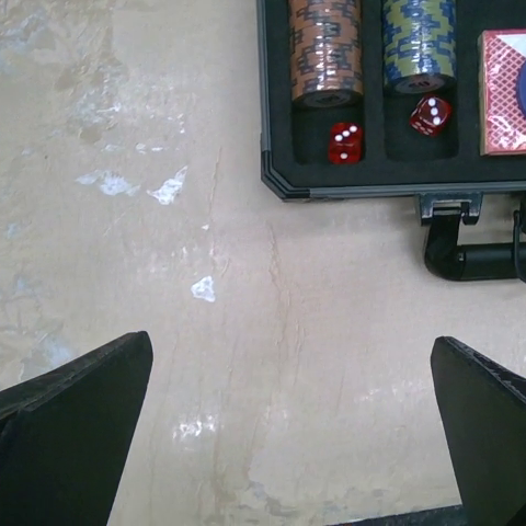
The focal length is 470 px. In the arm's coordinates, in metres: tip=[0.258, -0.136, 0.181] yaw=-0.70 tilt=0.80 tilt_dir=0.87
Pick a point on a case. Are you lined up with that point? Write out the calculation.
Case: at (432, 169)
Going straight down, the gripper lands at: (299, 292)
Error right in the picture ≈ 0.074 m
Error up in the picture ≈ 0.075 m
Picture right, in the arm's axes = (cos(yaw), sin(yaw)) = (cos(-0.70), sin(-0.70)) = (0.765, -0.644)
Picture up, in the arm's axes = (-sin(yaw), cos(yaw)) = (0.644, 0.765)
Move = error right × picture right + error up × picture up = 0.074 × (0.765, -0.644) + 0.075 × (0.644, 0.765) = (0.105, 0.010) m
Target = tip + move = (0.258, -0.136) + (0.105, 0.010) = (0.363, -0.126) m
Length of the move = √(0.105² + 0.010²) = 0.105 m
Lined up (within 0.02 m)? 0.105 ≥ 0.02, so no
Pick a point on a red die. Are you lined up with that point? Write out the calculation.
Red die: at (432, 112)
Going straight down, the gripper lands at: (299, 292)
Error right in the picture ≈ 0.075 m
Error up in the picture ≈ 0.108 m
Picture right, in the arm's axes = (cos(yaw), sin(yaw)) = (cos(-0.70), sin(-0.70)) = (0.765, -0.644)
Picture up, in the arm's axes = (-sin(yaw), cos(yaw)) = (0.644, 0.765)
Move = error right × picture right + error up × picture up = 0.075 × (0.765, -0.644) + 0.108 × (0.644, 0.765) = (0.127, 0.034) m
Target = tip + move = (0.258, -0.136) + (0.127, 0.034) = (0.385, -0.102) m
Length of the move = √(0.127² + 0.034²) = 0.131 m
Lined up (within 0.02 m)? 0.131 ≥ 0.02, so no
